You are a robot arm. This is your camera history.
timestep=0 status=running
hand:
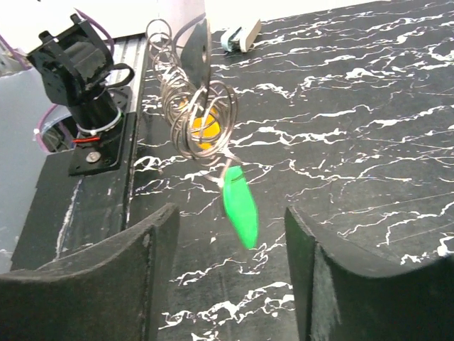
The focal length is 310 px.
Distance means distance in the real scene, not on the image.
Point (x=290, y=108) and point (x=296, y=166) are 11.4 cm apart.
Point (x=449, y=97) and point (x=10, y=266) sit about 59.1 cm from each other.
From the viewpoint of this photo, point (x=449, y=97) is 41.1 cm away.
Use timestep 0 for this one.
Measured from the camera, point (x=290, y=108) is 44.9 cm away.
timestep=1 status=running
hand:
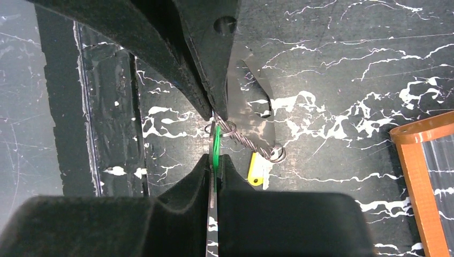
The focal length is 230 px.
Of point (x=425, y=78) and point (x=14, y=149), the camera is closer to point (x=425, y=78).
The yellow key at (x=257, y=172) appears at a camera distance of 28.7 cm.
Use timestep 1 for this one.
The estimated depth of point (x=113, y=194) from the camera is 31.7 cm.
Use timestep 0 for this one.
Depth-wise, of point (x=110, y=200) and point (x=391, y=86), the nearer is point (x=110, y=200).
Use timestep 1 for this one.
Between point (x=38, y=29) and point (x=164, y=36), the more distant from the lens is point (x=38, y=29).
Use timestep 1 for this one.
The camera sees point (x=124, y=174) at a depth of 31.1 cm.
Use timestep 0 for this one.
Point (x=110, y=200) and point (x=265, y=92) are 27.8 cm apart.
